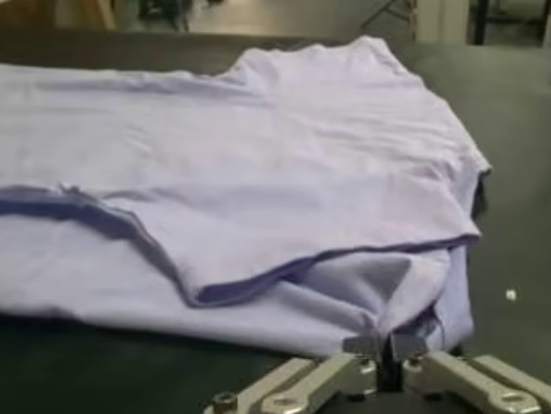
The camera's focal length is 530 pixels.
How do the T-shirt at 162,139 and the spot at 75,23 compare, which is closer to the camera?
The T-shirt at 162,139, it seems.
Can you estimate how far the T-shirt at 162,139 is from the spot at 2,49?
That's roughly 33.9 cm.
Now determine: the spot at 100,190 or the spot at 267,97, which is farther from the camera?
The more distant is the spot at 267,97.
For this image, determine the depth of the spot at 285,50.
It's about 56.3 cm away.
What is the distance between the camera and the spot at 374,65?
I'd say 49.4 cm.
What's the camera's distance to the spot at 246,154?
The spot at 246,154 sits about 37.0 cm away.
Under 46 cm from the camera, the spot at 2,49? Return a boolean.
False
